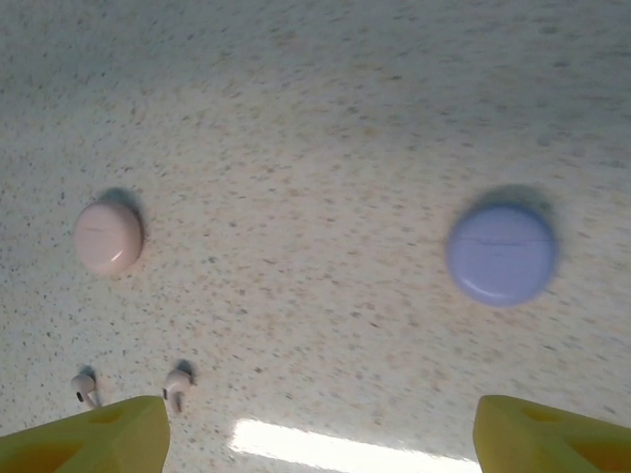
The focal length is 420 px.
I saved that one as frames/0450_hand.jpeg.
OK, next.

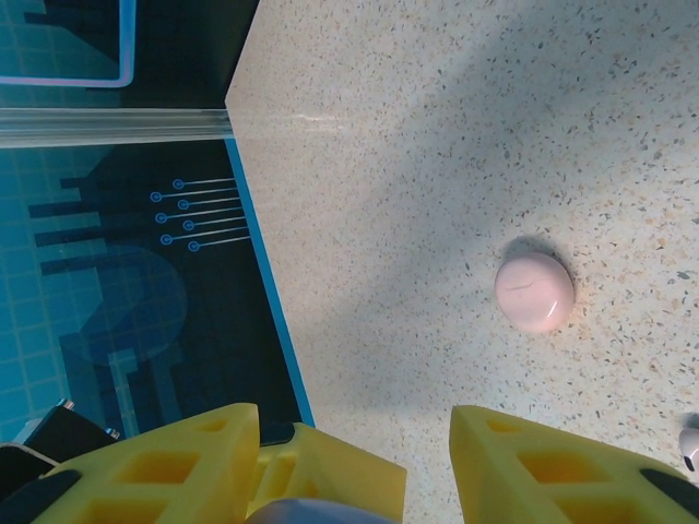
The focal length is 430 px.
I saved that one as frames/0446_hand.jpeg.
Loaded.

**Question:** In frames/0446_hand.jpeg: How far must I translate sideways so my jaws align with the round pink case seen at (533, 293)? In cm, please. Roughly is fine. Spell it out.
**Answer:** Right: ten centimetres.

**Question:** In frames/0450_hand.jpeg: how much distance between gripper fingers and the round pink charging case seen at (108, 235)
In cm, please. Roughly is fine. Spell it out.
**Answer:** Twenty-three centimetres.

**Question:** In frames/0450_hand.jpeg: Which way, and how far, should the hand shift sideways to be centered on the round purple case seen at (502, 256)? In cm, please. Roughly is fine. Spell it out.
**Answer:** Right: eight centimetres.

